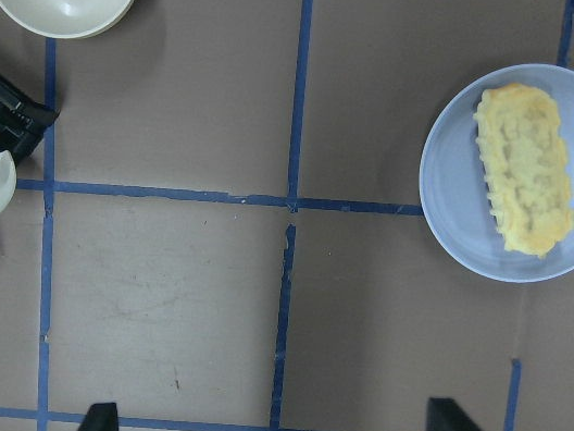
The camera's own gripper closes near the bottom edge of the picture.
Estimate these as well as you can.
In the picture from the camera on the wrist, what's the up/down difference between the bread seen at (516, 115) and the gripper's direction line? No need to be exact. 13 centimeters up.
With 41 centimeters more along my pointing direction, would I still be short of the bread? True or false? False.
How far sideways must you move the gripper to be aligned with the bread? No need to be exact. 23 centimeters right.
